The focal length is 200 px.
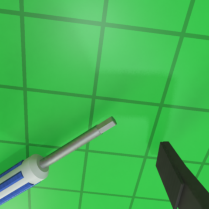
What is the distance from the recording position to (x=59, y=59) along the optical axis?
0.105 metres

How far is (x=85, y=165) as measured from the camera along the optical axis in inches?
5.45

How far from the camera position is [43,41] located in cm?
10.1

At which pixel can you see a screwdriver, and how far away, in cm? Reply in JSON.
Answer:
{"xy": [29, 171], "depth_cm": 11.8}

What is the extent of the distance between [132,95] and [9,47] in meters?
0.070

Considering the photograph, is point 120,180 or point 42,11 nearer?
point 42,11

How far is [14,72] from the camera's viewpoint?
0.108 m

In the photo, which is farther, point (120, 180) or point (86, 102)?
point (120, 180)

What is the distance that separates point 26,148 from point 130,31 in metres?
0.096

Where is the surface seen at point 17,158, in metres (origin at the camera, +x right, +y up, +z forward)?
(-0.059, -0.037, 0.135)

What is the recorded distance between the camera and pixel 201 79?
112 millimetres

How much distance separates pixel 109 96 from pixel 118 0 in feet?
0.159

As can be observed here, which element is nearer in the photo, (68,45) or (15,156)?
(68,45)

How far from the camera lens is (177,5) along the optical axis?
0.095 m

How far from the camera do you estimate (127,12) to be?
0.096 m

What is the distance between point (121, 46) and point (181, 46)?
0.029m

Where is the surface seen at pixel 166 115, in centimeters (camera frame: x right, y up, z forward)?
(3.6, -0.7, 12.1)

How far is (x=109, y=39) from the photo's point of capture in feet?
0.331
